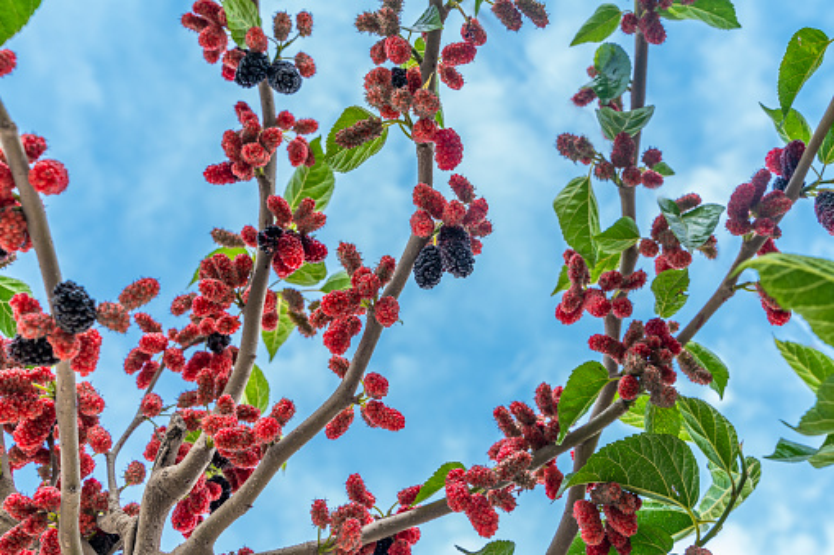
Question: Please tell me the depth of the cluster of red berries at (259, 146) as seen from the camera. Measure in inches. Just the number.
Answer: 21.2

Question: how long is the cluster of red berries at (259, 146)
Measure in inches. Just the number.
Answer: 2.6

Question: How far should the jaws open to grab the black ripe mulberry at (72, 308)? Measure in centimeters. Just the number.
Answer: 1.7

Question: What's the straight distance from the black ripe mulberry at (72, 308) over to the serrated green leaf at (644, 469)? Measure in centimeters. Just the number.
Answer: 28.3

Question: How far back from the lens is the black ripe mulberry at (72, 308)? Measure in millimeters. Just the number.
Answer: 407

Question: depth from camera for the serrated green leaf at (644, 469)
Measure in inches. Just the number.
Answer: 19.8

